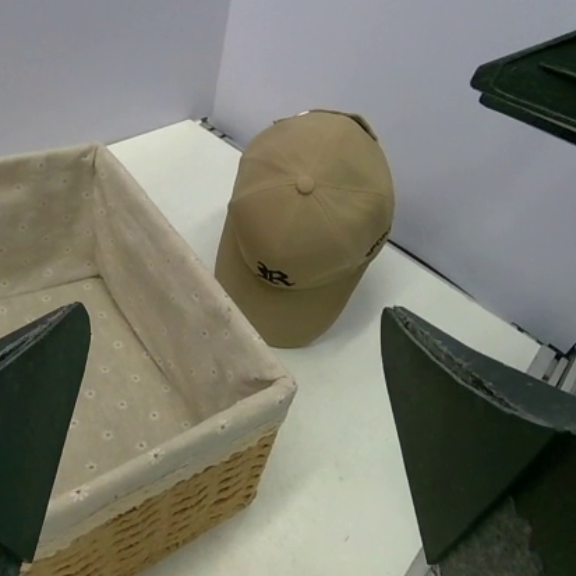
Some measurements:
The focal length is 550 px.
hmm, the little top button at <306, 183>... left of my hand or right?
right
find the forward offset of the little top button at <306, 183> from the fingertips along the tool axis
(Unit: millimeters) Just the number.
297
